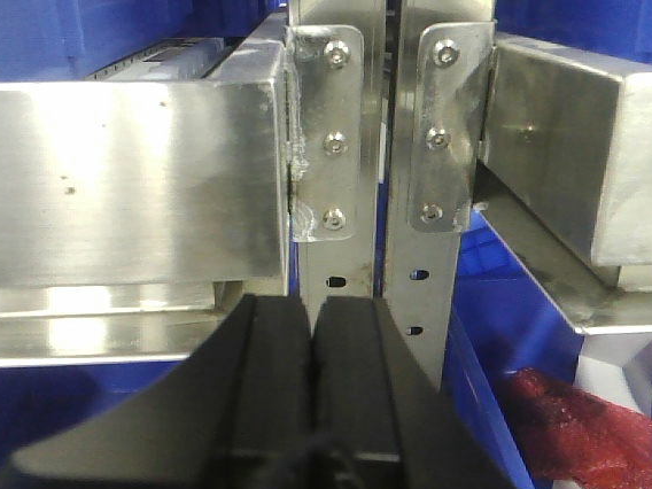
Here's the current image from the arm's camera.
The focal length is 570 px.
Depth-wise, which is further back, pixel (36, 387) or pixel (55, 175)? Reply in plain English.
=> Pixel (36, 387) is deeper.
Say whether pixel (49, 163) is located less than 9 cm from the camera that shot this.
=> No.
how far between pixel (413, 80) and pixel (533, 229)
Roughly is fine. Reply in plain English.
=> Straight line: 10 cm.
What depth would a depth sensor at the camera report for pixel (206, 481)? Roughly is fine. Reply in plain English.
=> Pixel (206, 481) sits about 6 cm away.
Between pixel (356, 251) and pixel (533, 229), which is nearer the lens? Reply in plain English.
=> Pixel (533, 229) is closest.
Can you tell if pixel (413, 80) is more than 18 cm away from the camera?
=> Yes.
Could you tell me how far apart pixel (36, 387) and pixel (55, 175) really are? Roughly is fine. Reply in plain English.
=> I get 80 cm.
